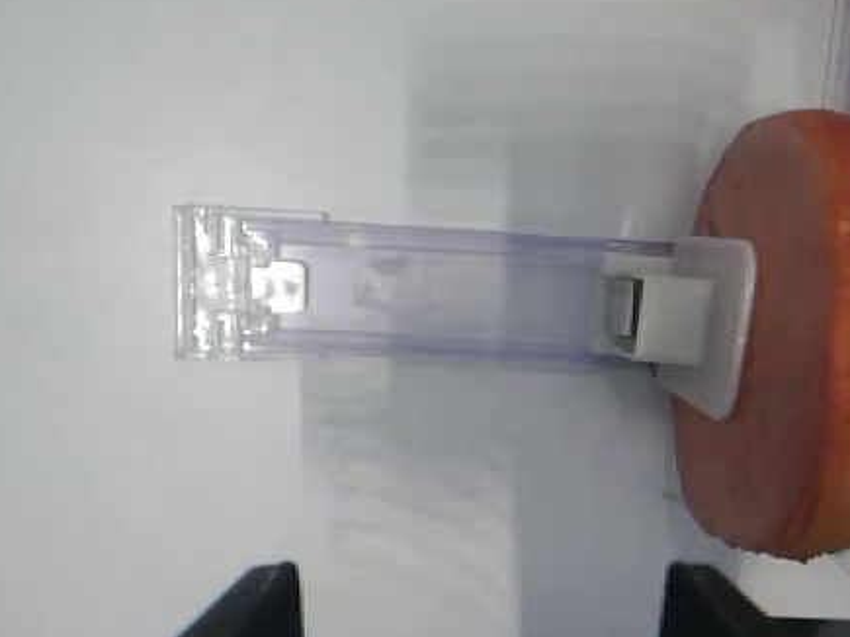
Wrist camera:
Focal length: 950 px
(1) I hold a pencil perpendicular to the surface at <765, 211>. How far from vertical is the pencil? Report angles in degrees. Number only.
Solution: 90
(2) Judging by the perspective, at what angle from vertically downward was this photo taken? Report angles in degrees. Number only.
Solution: 8
